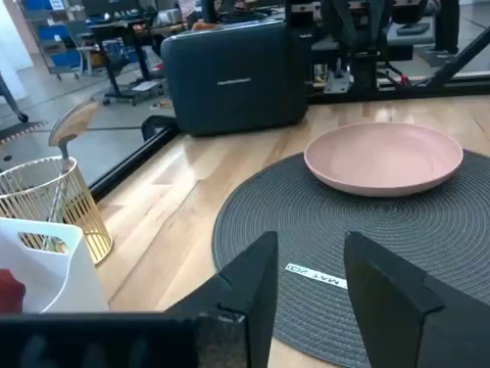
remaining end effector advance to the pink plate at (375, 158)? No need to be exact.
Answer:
around 342 mm
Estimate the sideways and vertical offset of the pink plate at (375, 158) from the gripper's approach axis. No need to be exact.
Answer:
right by 116 mm and down by 62 mm
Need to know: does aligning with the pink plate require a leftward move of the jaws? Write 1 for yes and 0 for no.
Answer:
0
